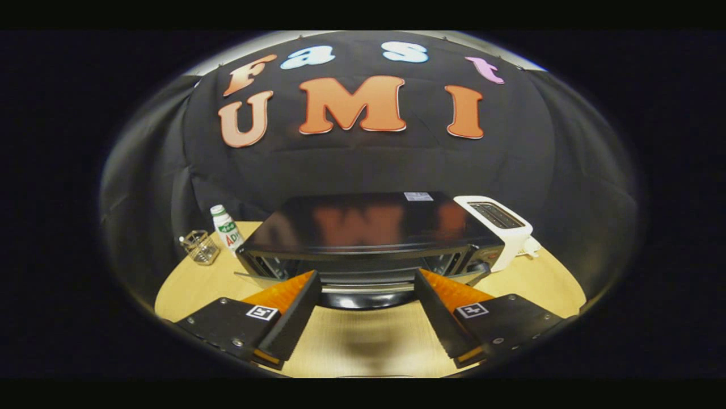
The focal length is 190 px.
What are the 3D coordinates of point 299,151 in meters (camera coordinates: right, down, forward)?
(-0.268, -0.268, 0.654)

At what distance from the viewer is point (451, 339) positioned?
6.8 cm

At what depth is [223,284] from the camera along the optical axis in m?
0.359

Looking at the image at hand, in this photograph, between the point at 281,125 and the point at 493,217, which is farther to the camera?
the point at 281,125

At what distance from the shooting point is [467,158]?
2.124ft

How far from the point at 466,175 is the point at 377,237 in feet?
2.058

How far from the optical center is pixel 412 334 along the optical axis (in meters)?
0.261

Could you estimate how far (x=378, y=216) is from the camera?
0.298m

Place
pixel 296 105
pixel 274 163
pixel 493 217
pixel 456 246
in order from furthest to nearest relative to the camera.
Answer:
1. pixel 274 163
2. pixel 296 105
3. pixel 493 217
4. pixel 456 246

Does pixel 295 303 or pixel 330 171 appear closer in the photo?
pixel 295 303

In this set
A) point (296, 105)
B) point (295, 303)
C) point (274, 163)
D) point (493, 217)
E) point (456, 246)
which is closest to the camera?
point (295, 303)

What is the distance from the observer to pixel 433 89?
526mm

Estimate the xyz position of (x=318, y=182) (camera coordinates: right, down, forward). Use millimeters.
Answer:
(-197, -136, 712)

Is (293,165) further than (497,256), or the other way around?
(293,165)

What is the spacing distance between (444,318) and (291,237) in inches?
8.77

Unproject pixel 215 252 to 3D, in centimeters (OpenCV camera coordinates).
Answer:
(-53.0, 16.2, 47.0)

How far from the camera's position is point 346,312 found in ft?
1.064

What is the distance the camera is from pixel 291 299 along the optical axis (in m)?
0.103

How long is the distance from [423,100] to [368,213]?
57.4 centimetres

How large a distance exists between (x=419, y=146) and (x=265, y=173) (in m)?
0.644

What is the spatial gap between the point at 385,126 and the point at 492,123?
46.8 centimetres

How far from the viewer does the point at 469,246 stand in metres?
0.213

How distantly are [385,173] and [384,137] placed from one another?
15.9cm
